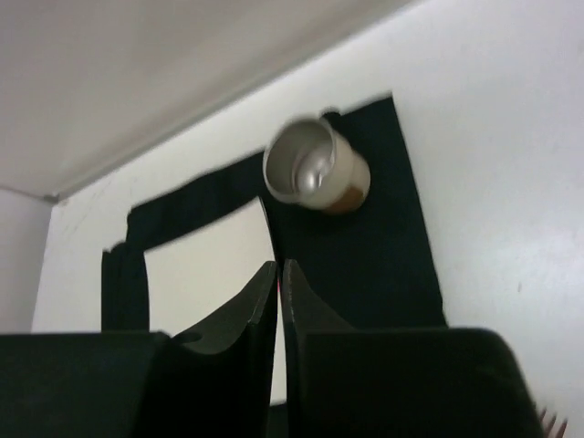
| the cup distance from fingertips | 205 millimeters |
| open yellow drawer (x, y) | No open yellow drawer in view |
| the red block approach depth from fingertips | Not in view |
